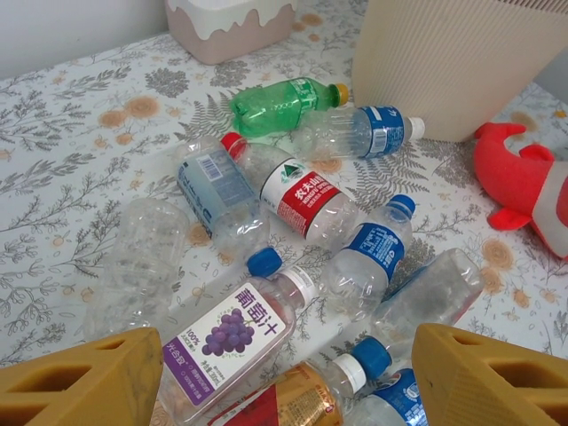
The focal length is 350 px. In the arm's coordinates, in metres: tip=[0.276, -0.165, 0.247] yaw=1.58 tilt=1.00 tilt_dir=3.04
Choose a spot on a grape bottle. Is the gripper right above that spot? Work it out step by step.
Grape bottle: pixel (232, 335)
Spot straight below the gripper: (248, 396)
Gap right in the image ~ -0.015 m
Gap up in the image ~ 0.046 m
Image right, in the arm's axes = (cos(yaw), sin(yaw)) = (cos(1.58), sin(1.58)) = (-0.009, 1.000)
Image up, in the arm's axes = (-sin(yaw), cos(yaw)) = (-1.000, -0.009)
Move = gap right * image right + gap up * image up = -0.015 * (-0.009, 1.000) + 0.046 * (-1.000, -0.009) = (-0.046, -0.015) m
Goal = tip + move = (0.276, -0.165) + (-0.046, -0.015) = (0.230, -0.180) m
Distance to move = sqrt((-0.046)**2 + (-0.015)**2) = 0.048 m
Lined up (within 0.02 m)? 0.048 >= 0.02, so no
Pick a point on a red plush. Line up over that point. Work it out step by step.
Red plush: pixel (524, 182)
Spot straight below the gripper: (248, 396)
Gap right in the image ~ 0.323 m
Gap up in the image ~ 0.229 m
Image right, in the arm's axes = (cos(yaw), sin(yaw)) = (cos(1.58), sin(1.58)) = (-0.009, 1.000)
Image up, in the arm's axes = (-sin(yaw), cos(yaw)) = (-1.000, -0.009)
Move = gap right * image right + gap up * image up = 0.323 * (-0.009, 1.000) + 0.229 * (-1.000, -0.009) = (-0.232, 0.321) m
Goal = tip + move = (0.276, -0.165) + (-0.232, 0.321) = (0.044, 0.156) m
Distance to move = sqrt((-0.232)**2 + 0.321**2) = 0.396 m
Lined up before moving (within 0.02 m)? 0.396 >= 0.02, so no
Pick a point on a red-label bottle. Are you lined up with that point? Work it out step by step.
Red-label bottle: pixel (306, 200)
Spot straight below the gripper: (248, 396)
Gap right in the image ~ 0.049 m
Gap up in the image ~ 0.170 m
Image right, in the arm's axes = (cos(yaw), sin(yaw)) = (cos(1.58), sin(1.58)) = (-0.009, 1.000)
Image up, in the arm's axes = (-sin(yaw), cos(yaw)) = (-1.000, -0.009)
Move = gap right * image right + gap up * image up = 0.049 * (-0.009, 1.000) + 0.170 * (-1.000, -0.009) = (-0.170, 0.047) m
Goal = tip + move = (0.276, -0.165) + (-0.170, 0.047) = (0.106, -0.118) m
Distance to move = sqrt((-0.170)**2 + 0.047**2) = 0.176 m
Lined up (within 0.02 m)? 0.176 >= 0.02, so no
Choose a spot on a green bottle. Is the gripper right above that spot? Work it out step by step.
Green bottle: pixel (284, 105)
Spot straight below the gripper: (248, 396)
Gap right in the image ~ 0.031 m
Gap up in the image ~ 0.316 m
Image right, in the arm's axes = (cos(yaw), sin(yaw)) = (cos(1.58), sin(1.58)) = (-0.009, 1.000)
Image up, in the arm's axes = (-sin(yaw), cos(yaw)) = (-1.000, -0.009)
Move = gap right * image right + gap up * image up = 0.031 * (-0.009, 1.000) + 0.316 * (-1.000, -0.009) = (-0.316, 0.028) m
Goal = tip + move = (0.276, -0.165) + (-0.316, 0.028) = (-0.040, -0.137) m
Distance to move = sqrt((-0.316)**2 + 0.028**2) = 0.317 m
Lined up (within 0.02 m)? 0.317 >= 0.02, so no
